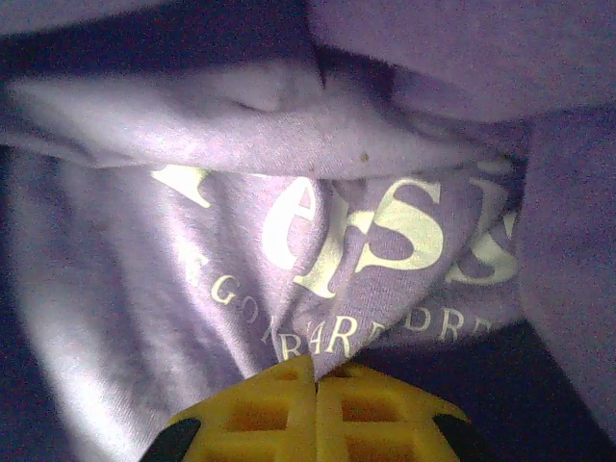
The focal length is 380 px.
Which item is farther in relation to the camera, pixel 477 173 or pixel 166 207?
pixel 166 207

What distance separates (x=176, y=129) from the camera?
0.084 meters

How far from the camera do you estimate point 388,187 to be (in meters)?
0.085

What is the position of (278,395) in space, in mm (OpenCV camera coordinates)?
(-6, 31, 72)

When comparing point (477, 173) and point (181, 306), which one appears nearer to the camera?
point (477, 173)

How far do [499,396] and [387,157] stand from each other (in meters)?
0.063

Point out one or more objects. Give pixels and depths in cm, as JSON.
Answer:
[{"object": "t-shirt", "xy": [144, 250], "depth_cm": 11.2}]

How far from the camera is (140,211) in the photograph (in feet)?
0.370

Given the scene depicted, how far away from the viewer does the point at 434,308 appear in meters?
0.088

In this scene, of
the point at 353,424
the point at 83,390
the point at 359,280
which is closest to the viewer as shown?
the point at 353,424

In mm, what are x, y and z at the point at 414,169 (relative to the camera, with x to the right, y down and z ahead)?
(22, -13, 80)

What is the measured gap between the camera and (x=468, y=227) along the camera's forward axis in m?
0.078

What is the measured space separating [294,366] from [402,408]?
0.027 m

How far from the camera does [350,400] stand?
0.071 m

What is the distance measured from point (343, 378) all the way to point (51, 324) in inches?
3.41

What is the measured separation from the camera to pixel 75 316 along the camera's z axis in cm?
10.8

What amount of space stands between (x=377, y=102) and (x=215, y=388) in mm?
84

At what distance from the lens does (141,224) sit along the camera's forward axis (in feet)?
0.370
